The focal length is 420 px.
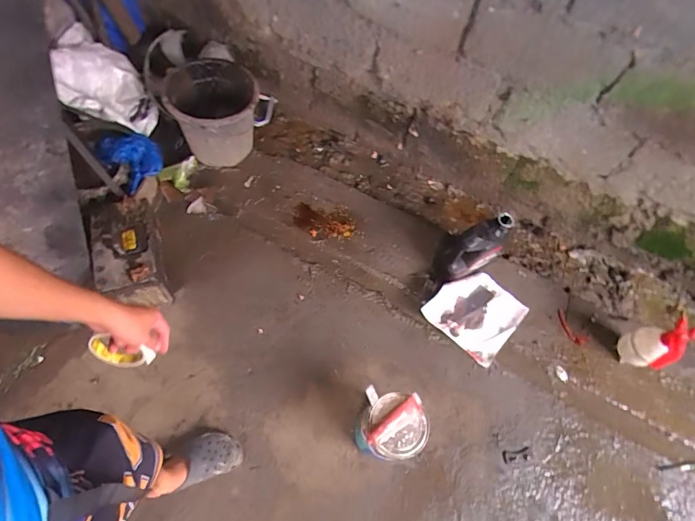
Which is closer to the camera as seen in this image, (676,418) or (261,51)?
(676,418)

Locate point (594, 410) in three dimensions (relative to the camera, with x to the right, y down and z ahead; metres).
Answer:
(0.764, 0.464, 1.301)

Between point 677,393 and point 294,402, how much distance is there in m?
1.208

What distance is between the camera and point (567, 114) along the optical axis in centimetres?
113.6

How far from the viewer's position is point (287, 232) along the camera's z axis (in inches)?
58.52

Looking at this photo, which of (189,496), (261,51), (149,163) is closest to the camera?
(189,496)

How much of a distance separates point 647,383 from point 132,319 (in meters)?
1.519

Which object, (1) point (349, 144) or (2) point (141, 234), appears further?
(1) point (349, 144)

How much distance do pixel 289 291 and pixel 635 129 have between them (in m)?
1.080

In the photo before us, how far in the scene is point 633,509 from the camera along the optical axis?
1.190 meters

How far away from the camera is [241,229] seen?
1.476 metres

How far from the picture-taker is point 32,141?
0.906 metres

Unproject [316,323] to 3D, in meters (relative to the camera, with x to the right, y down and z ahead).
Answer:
(-0.099, 0.204, 1.361)

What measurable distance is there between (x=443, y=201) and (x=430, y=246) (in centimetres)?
25.1

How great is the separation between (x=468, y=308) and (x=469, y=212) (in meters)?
0.403

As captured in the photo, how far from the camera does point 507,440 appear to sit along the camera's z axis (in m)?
1.249

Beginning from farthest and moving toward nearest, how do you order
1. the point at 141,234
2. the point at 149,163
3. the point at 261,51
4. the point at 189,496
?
the point at 261,51
the point at 149,163
the point at 141,234
the point at 189,496

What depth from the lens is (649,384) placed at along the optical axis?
1.359m

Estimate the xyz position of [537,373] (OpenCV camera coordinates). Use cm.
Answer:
(60.9, 36.3, 134.7)

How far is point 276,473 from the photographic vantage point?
1172mm

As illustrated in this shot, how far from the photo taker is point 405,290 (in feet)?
4.705

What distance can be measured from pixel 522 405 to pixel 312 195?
99.4 cm
